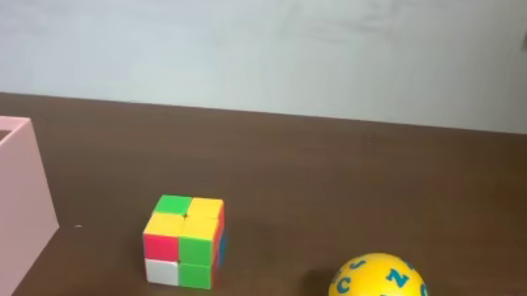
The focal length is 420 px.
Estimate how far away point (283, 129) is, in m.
0.582
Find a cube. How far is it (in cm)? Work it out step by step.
Location: (185, 224)
Edges: (180, 284), (188, 197)
Size in the image = √((188 − 180)² + (284 − 197)²) = 87 px
Physical size ≈ 6.6 cm
Depth = focal length × physical size / size in the image = 420 × 6.6 / 87 = 31.9 cm
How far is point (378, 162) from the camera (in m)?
0.524
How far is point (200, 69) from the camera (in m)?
0.595
